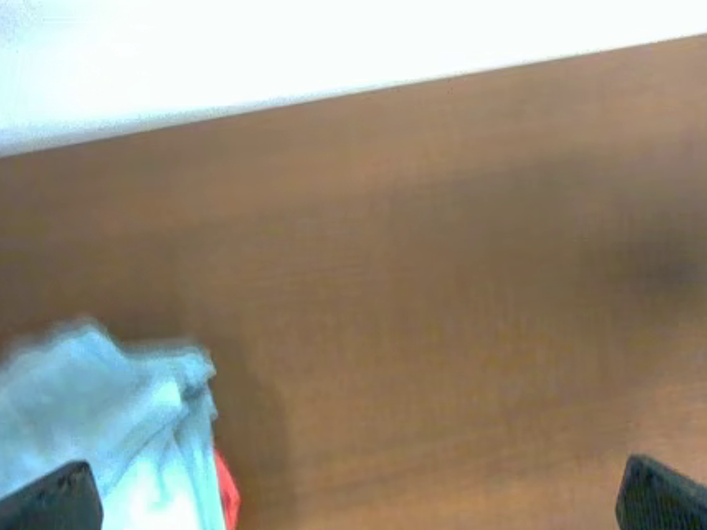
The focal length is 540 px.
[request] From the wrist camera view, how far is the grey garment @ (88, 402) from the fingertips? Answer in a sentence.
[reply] From the end effector fingertips to the grey garment it is 29.7 centimetres.
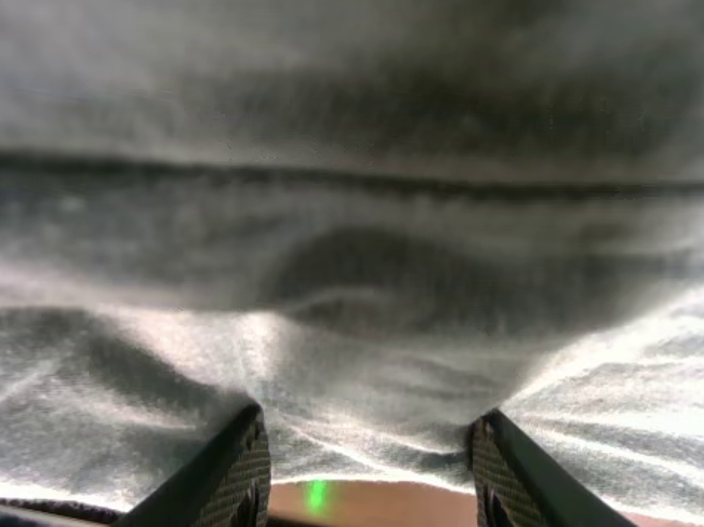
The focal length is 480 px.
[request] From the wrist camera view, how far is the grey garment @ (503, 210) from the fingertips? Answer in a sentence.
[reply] From the end effector fingertips to the grey garment it is 5.5 centimetres.
